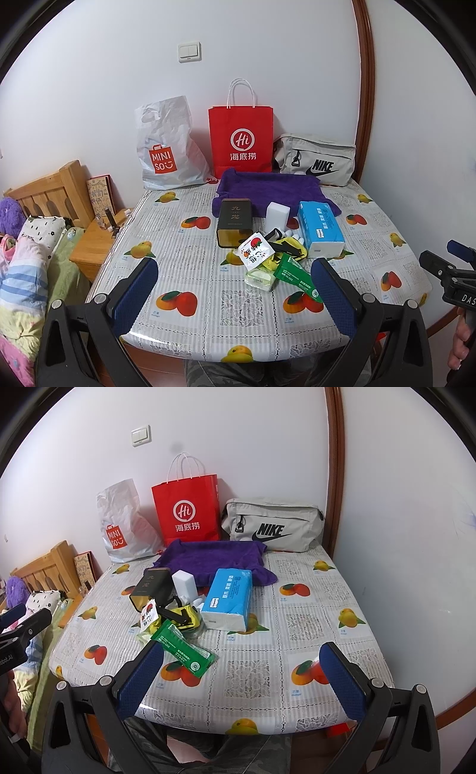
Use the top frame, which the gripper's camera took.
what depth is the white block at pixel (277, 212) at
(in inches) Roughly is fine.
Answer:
16 in.
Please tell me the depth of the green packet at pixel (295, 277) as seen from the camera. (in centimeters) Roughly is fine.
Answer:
Depth: 32 cm.
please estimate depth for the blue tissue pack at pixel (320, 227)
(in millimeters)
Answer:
Its depth is about 388 mm.
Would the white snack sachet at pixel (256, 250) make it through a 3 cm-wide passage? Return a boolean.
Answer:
false
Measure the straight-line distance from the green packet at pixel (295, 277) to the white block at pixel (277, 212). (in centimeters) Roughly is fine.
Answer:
Somewhere around 16 cm.
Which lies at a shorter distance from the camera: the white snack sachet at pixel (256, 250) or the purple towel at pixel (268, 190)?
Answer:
The white snack sachet is closer to the camera.
